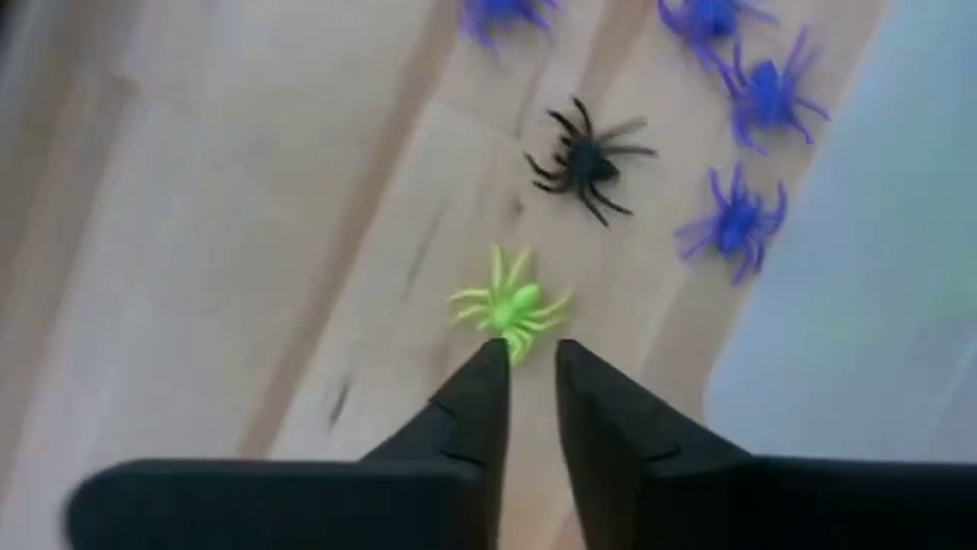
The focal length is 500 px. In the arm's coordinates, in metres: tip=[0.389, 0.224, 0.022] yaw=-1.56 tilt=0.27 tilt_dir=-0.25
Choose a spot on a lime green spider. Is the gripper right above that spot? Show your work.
Lime green spider: at (516, 318)
Spot straight below the gripper: (521, 338)
Offset right in the picture ≈ -0.002 m
Offset up in the picture ≈ 0.006 m
Picture right, in the arm's axes = (cos(yaw), sin(yaw)) = (cos(-1.56), sin(-1.56)) = (0.011, -1.000)
Picture up, in the arm's axes = (-sin(yaw), cos(yaw)) = (1.000, 0.011)
Move = offset right * picture right + offset up * picture up = -0.002 * (0.011, -1.000) + 0.006 * (1.000, 0.011) = (0.006, 0.002) m
Target = tip + move = (0.389, 0.224) + (0.006, 0.002) = (0.395, 0.226) m
Length of the move = sqrt(0.006^2 + 0.002^2) = 0.006 m
Lined up (within 0.02 m)? 0.006 < 0.02, so yes
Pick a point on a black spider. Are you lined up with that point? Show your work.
Black spider: at (588, 170)
Spot straight below the gripper: (521, 338)
Offset right in the picture ≈ 0.017 m
Offset up in the picture ≈ 0.046 m
Picture right, in the arm's axes = (cos(yaw), sin(yaw)) = (cos(-1.56), sin(-1.56)) = (0.011, -1.000)
Picture up, in the arm's axes = (-sin(yaw), cos(yaw)) = (1.000, 0.011)
Move = offset right * picture right + offset up * picture up = 0.017 * (0.011, -1.000) + 0.046 * (1.000, 0.011) = (0.046, -0.016) m
Target = tip + move = (0.389, 0.224) + (0.046, -0.016) = (0.435, 0.208) m
Length of the move = sqrt(0.046^2 + (-0.016)^2) = 0.049 m
Lined up (within 0.02 m)? 0.049 >= 0.02, so no
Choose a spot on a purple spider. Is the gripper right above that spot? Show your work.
Purple spider: at (738, 229)
Spot straight below the gripper: (521, 338)
Offset right in the picture ≈ 0.062 m
Offset up in the picture ≈ 0.030 m
Picture right, in the arm's axes = (cos(yaw), sin(yaw)) = (cos(-1.56), sin(-1.56)) = (0.011, -1.000)
Picture up, in the arm's axes = (-sin(yaw), cos(yaw)) = (1.000, 0.011)
Move = offset right * picture right + offset up * picture up = 0.062 * (0.011, -1.000) + 0.030 * (1.000, 0.011) = (0.031, -0.062) m
Target = tip + move = (0.389, 0.224) + (0.031, -0.062) = (0.420, 0.162) m
Length of the move = sqrt(0.031^2 + (-0.062)^2) = 0.069 m
Lined up (within 0.02 m)? 0.069 >= 0.02, so no
